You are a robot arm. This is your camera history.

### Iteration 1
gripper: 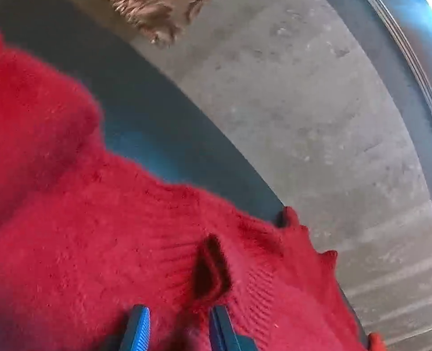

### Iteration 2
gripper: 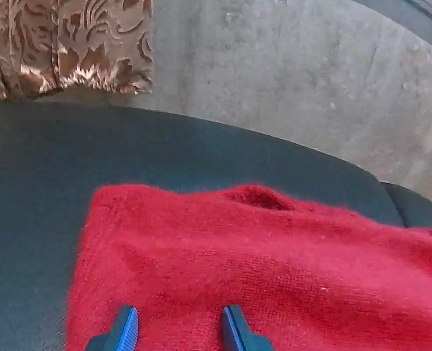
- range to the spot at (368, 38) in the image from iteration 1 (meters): 0.343
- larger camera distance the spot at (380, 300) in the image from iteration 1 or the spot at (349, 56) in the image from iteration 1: spot at (380, 300) in the image from iteration 1
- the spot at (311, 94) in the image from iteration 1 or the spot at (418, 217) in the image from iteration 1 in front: spot at (311, 94) in the image from iteration 1
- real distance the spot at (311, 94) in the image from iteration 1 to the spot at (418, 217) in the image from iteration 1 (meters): 0.375
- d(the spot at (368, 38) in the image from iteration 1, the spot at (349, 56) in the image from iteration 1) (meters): 0.047
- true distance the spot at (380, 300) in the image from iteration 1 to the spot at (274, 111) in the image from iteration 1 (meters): 0.592
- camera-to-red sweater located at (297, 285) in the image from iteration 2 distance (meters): 0.123
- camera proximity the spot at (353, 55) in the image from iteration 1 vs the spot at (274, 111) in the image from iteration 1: spot at (353, 55) in the image from iteration 1
